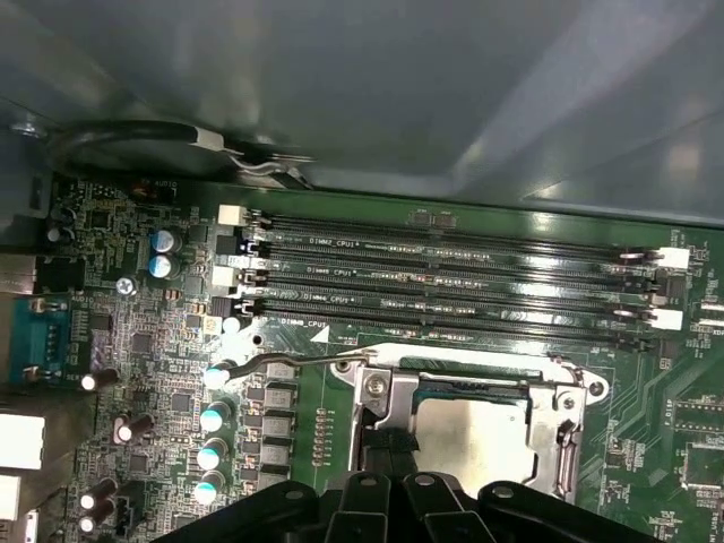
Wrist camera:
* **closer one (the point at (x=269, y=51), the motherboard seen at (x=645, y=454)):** point at (x=269, y=51)
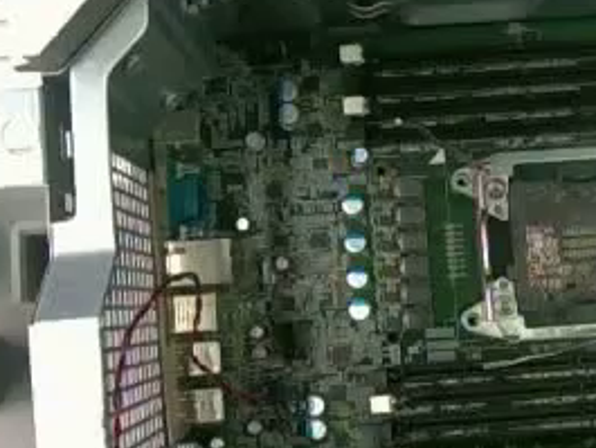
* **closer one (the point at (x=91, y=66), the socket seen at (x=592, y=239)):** point at (x=91, y=66)
